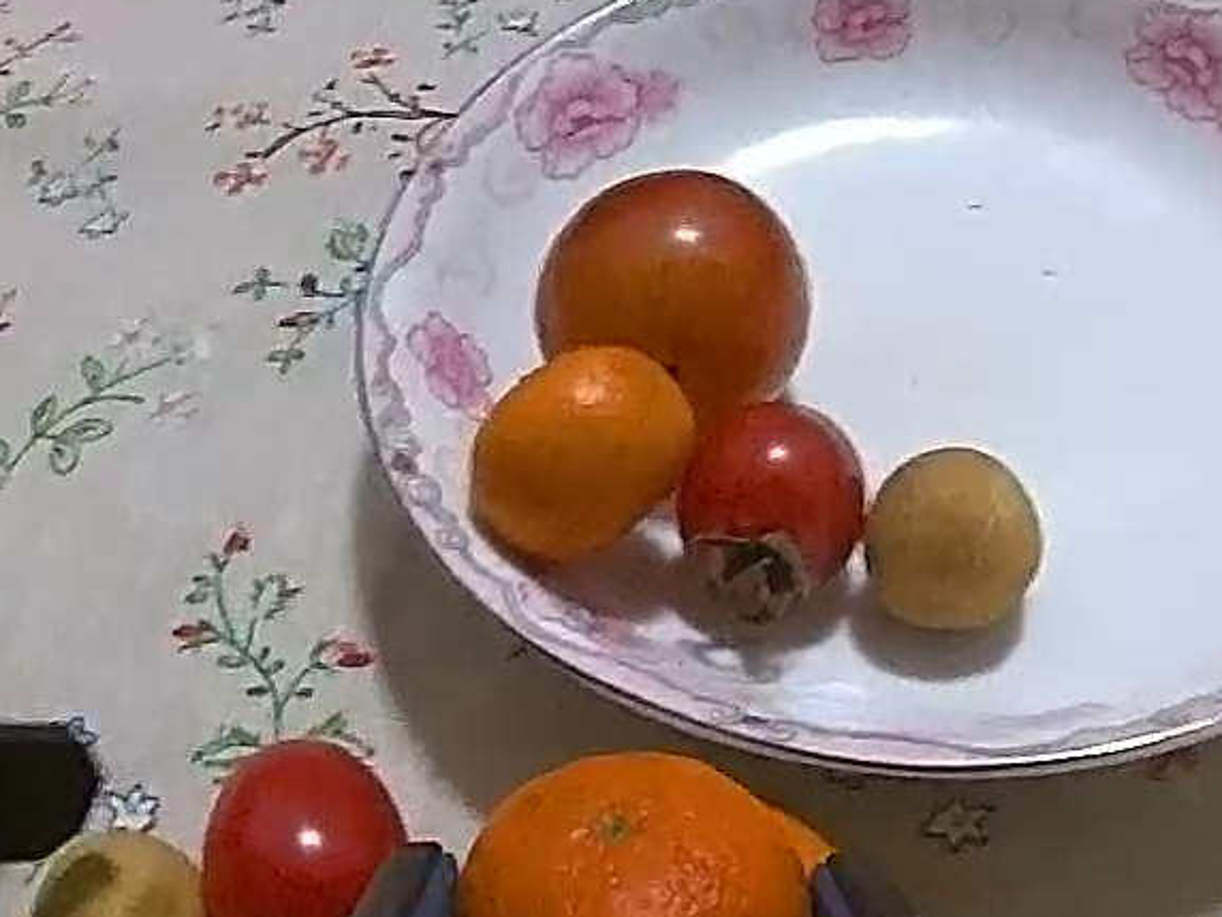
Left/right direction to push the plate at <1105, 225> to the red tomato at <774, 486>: left.
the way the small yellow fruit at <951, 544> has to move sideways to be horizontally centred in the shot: left.
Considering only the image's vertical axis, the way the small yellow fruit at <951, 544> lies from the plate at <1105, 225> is down.
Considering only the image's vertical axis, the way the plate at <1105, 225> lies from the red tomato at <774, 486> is up.
